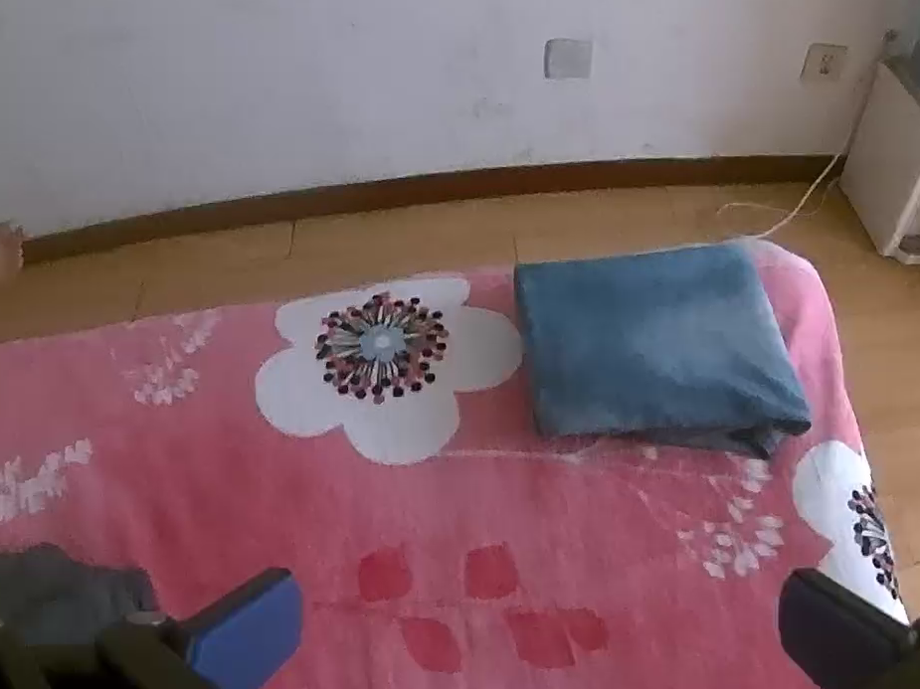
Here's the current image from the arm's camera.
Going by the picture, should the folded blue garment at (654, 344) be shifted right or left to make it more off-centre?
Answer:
Right
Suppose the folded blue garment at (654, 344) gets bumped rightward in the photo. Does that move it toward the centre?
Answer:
No
